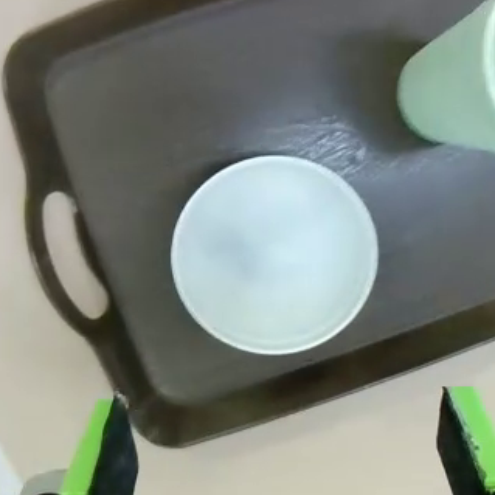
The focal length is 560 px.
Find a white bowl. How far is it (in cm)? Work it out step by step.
Position in the image: (276, 241)
Edge pixels: (171, 255), (377, 255)
Apparent size = 377 − 171 = 206 px
Actual size ≈ 12.7 cm
Distance = focal length × actual size / apparent size = 560 × 12.7 / 206 = 34.5 cm
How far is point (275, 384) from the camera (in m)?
0.379
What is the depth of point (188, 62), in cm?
33.7
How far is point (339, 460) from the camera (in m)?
0.410
